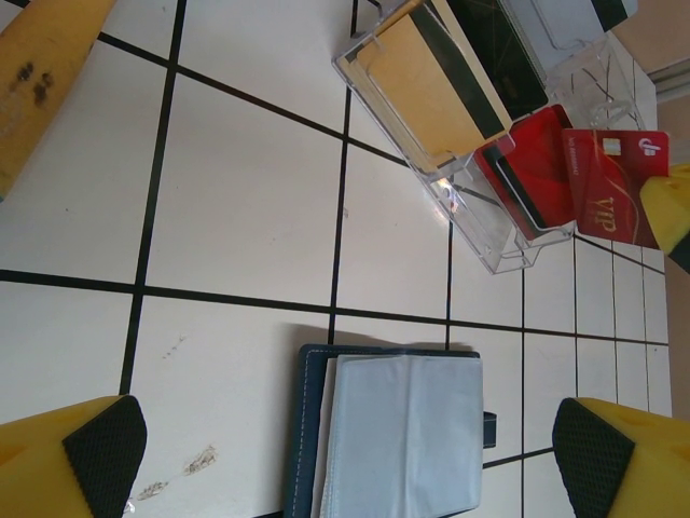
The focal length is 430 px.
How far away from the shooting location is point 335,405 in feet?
0.69

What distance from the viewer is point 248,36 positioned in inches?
8.41

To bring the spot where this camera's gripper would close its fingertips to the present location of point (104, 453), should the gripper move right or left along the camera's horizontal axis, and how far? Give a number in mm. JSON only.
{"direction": "left", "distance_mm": 47}

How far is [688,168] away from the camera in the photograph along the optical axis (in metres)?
0.22

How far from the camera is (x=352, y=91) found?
25.5cm

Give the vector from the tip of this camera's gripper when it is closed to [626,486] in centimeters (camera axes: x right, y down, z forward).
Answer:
(4.6, 0.4, -2.3)

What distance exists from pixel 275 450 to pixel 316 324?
6.4 cm

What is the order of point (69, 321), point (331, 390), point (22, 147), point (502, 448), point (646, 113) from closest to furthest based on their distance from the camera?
point (22, 147) → point (69, 321) → point (331, 390) → point (502, 448) → point (646, 113)

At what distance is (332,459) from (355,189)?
0.477ft

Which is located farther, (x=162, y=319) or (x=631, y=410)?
(x=162, y=319)

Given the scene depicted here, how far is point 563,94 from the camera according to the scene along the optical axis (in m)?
0.44

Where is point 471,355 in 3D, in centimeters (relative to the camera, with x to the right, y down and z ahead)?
(8.7, 6.4, 28.9)

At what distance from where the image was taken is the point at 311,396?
205 mm

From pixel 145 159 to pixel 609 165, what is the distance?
0.781ft

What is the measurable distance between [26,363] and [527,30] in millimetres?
298

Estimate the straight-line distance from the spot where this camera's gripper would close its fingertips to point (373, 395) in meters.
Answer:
0.14

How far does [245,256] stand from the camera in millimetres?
203

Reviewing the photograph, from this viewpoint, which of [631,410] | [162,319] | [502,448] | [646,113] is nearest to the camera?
[631,410]

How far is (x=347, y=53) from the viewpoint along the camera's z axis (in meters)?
0.24

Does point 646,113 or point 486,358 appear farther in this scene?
point 646,113

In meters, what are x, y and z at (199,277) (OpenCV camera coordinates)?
(-0.063, 0.007, 0.189)

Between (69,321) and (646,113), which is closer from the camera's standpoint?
(69,321)

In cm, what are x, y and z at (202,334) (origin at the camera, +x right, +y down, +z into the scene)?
(-6.2, 3.2, 18.7)

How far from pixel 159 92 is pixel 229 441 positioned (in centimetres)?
15.7

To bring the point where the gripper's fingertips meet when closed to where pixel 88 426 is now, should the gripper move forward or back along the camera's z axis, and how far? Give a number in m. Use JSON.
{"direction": "back", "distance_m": 0.018}

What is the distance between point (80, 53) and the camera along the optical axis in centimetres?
14.9

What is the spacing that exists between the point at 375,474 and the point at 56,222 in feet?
0.62
